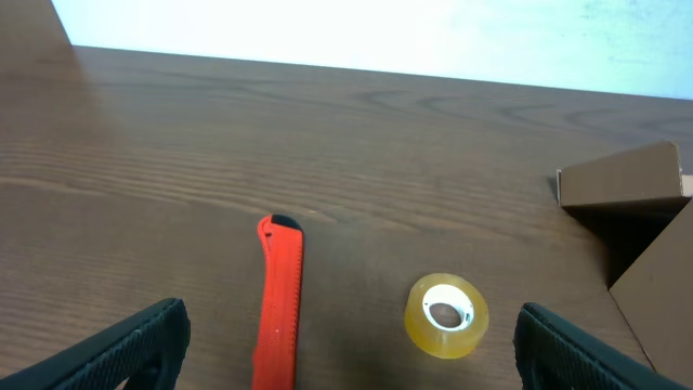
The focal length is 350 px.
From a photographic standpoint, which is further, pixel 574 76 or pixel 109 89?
pixel 574 76

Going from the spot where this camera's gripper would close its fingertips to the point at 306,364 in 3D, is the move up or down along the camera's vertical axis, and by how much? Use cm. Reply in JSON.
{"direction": "down", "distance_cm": 7.4}

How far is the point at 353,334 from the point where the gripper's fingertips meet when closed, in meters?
0.157

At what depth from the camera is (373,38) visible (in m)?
0.531

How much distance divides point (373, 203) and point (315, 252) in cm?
8.1

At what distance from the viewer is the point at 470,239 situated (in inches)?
12.15

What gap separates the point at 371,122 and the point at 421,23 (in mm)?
185

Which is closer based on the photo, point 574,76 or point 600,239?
point 600,239

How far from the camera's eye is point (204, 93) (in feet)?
1.604

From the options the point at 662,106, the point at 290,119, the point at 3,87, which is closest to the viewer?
the point at 290,119

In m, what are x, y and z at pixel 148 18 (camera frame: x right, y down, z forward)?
(-0.319, -0.281, 0.555)

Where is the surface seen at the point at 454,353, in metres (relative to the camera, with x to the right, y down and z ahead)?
(0.067, 0.101, 0.225)

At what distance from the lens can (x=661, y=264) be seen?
0.744ft

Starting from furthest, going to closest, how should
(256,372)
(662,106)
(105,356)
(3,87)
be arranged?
(662,106)
(3,87)
(256,372)
(105,356)

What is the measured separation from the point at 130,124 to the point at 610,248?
527 mm

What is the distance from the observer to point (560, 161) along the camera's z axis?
403 mm

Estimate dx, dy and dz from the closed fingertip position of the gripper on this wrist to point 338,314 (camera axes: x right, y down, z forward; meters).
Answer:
(-0.007, 0.051, 0.155)

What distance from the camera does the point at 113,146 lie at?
0.387m

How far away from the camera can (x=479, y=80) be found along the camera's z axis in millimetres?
557

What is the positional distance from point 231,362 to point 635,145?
0.515 m

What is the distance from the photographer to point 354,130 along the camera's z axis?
43.3cm

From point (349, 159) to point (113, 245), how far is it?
23.3 cm

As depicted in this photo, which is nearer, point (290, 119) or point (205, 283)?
point (205, 283)

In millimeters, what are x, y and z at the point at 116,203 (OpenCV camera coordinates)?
(-214, 7, 321)

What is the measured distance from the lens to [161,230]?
30.0 cm

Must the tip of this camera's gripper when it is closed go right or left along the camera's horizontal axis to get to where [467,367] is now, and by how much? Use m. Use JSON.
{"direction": "right", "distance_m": 0.077}

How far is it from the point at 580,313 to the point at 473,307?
91mm
